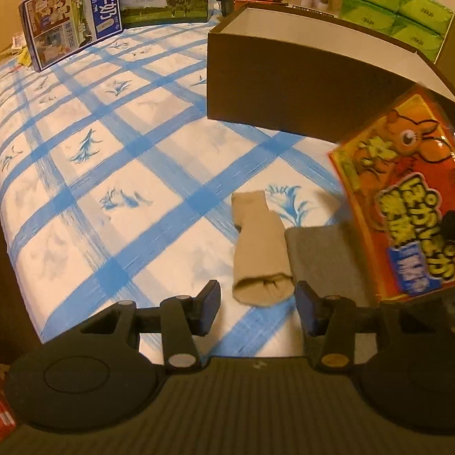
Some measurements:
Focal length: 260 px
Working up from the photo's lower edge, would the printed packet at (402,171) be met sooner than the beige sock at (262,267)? No.
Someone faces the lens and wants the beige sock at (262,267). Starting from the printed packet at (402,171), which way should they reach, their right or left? Right.
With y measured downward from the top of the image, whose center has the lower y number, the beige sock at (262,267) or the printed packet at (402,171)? The printed packet.
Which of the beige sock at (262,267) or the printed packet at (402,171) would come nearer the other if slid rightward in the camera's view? The beige sock.
